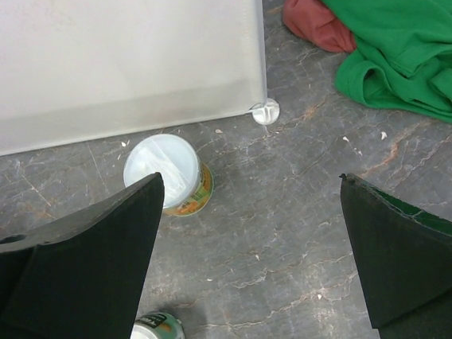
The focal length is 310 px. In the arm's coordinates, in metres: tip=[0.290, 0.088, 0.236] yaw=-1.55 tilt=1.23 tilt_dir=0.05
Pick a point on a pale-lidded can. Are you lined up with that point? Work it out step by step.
Pale-lidded can: at (154, 325)
Going straight down, the gripper lands at: (268, 228)
Error right in the image ~ -0.108 m
Error up in the image ~ -0.094 m
Image right, in the arm's axes = (cos(yaw), sin(yaw)) = (cos(-1.55), sin(-1.55)) = (0.021, -1.000)
Image up, in the arm's axes = (-sin(yaw), cos(yaw)) = (1.000, 0.021)
Move = error right * image right + error up * image up = -0.108 * (0.021, -1.000) + (-0.094) * (1.000, 0.021) = (-0.096, 0.106) m
Target = tip + move = (0.290, 0.088) + (-0.096, 0.106) = (0.194, 0.194) m
Distance to move = sqrt((-0.096)**2 + 0.106**2) = 0.143 m
Lined up (within 0.02 m)? 0.143 >= 0.02, so no
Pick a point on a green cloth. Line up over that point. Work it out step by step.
Green cloth: at (416, 62)
Going straight down, the gripper lands at: (268, 228)
Error right in the image ~ 0.173 m
Error up in the image ~ 0.172 m
Image right, in the arm's axes = (cos(yaw), sin(yaw)) = (cos(-1.55), sin(-1.55)) = (0.021, -1.000)
Image up, in the arm's axes = (-sin(yaw), cos(yaw)) = (1.000, 0.021)
Move = error right * image right + error up * image up = 0.173 * (0.021, -1.000) + 0.172 * (1.000, 0.021) = (0.176, -0.169) m
Target = tip + move = (0.290, 0.088) + (0.176, -0.169) = (0.466, -0.081) m
Distance to move = sqrt(0.176**2 + (-0.169)**2) = 0.244 m
Lined up already (within 0.02 m)? 0.244 >= 0.02, so no
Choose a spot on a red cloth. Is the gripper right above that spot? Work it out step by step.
Red cloth: at (308, 18)
Going straight down, the gripper lands at: (268, 228)
Error right in the image ~ 0.058 m
Error up in the image ~ 0.257 m
Image right, in the arm's axes = (cos(yaw), sin(yaw)) = (cos(-1.55), sin(-1.55)) = (0.021, -1.000)
Image up, in the arm's axes = (-sin(yaw), cos(yaw)) = (1.000, 0.021)
Move = error right * image right + error up * image up = 0.058 * (0.021, -1.000) + 0.257 * (1.000, 0.021) = (0.258, -0.053) m
Target = tip + move = (0.290, 0.088) + (0.258, -0.053) = (0.548, 0.035) m
Distance to move = sqrt(0.258**2 + (-0.053)**2) = 0.263 m
Lined up (within 0.02 m)? 0.263 >= 0.02, so no
